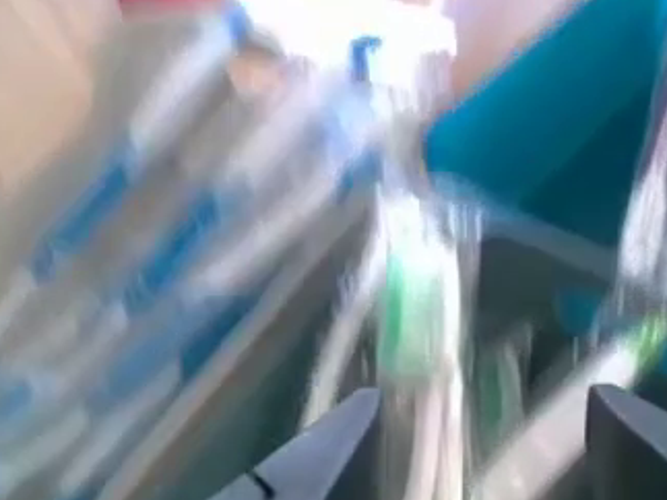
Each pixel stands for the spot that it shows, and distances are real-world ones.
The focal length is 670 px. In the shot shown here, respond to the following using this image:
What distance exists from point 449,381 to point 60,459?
0.13 m

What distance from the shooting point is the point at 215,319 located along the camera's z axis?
0.20m

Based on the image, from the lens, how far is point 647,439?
7.7 centimetres

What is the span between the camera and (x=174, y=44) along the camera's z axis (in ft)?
0.80

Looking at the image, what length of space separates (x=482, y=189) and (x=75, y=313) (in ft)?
0.49

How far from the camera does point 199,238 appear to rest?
21.1cm

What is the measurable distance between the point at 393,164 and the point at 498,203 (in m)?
0.09

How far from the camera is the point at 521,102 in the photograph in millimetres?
245

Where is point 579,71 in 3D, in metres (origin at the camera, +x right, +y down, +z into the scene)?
(0.099, -0.072, 0.261)

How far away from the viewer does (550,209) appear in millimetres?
266

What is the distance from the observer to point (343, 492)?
0.08 m

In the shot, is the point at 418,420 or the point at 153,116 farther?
the point at 153,116

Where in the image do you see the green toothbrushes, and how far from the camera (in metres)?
(420,335), 0.153 metres

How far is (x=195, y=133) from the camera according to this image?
0.22 m

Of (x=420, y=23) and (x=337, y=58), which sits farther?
(x=420, y=23)

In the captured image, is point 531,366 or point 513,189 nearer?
point 531,366

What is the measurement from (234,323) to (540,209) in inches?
5.52

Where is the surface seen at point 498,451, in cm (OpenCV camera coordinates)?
(3.7, 4.5, 14.5)
